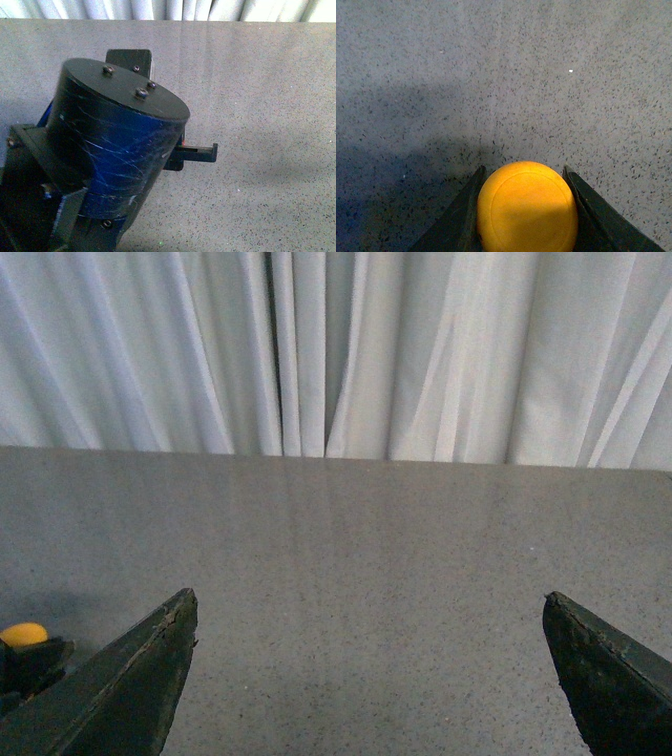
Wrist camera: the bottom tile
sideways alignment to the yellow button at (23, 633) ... Left by 24.3 centimetres.
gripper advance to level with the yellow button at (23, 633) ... 14.5 centimetres.
